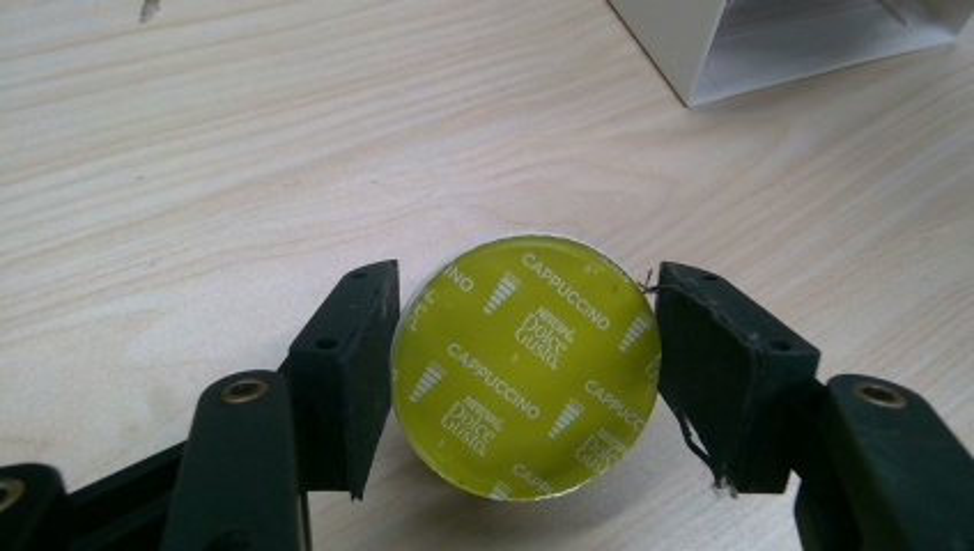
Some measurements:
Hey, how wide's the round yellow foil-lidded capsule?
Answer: 47 mm
